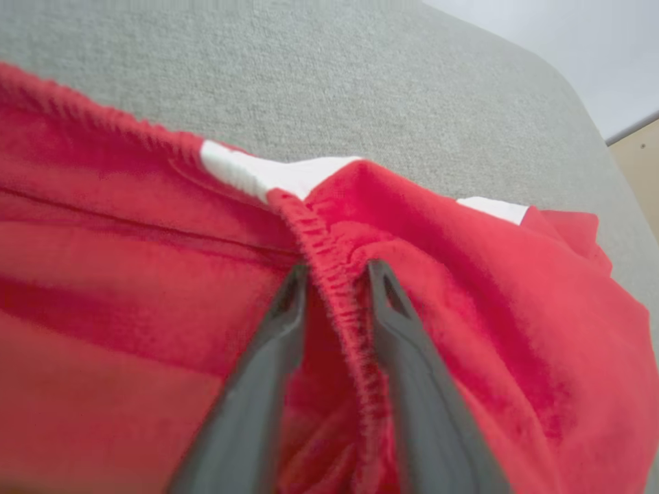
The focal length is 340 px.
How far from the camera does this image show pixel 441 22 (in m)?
0.28

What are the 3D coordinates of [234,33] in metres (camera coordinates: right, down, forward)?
(-0.039, -0.087, 0.139)

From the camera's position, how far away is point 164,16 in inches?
4.86

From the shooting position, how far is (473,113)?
0.747ft

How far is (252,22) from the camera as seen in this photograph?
0.15 meters

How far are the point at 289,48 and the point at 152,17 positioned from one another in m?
0.06

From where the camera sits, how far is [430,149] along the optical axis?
0.18 meters

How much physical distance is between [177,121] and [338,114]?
71 mm

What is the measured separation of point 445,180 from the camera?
0.18 meters

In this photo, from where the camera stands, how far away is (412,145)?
0.571 ft

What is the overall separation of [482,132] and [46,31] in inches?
8.91

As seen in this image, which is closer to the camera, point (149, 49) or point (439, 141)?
point (149, 49)

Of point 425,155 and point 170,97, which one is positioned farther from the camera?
point 425,155

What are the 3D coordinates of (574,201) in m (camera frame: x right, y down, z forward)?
(0.191, -0.036, 0.252)

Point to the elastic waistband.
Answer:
[323,232]

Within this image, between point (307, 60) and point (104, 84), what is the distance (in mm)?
88

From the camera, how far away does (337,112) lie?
0.500 ft

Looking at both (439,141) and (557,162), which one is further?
(557,162)
